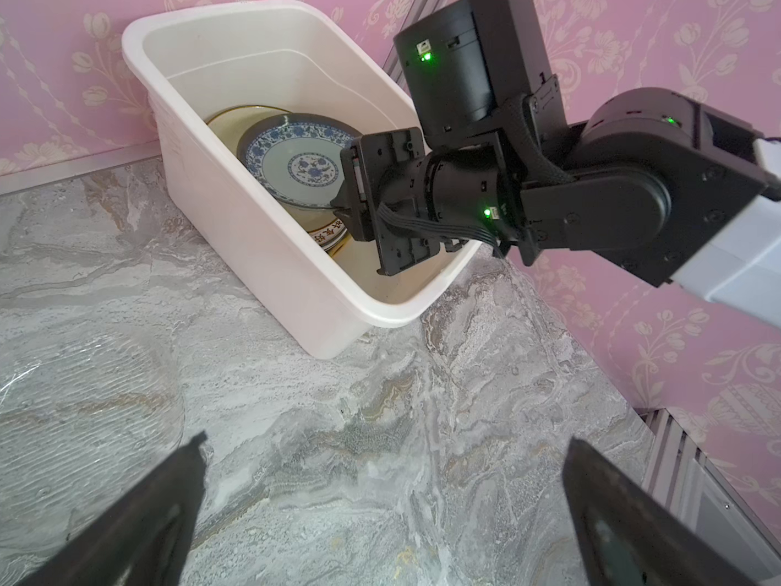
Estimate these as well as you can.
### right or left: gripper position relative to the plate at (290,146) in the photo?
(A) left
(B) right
B

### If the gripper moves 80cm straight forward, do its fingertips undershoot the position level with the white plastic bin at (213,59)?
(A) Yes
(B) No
B

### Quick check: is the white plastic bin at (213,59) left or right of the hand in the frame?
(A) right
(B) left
B

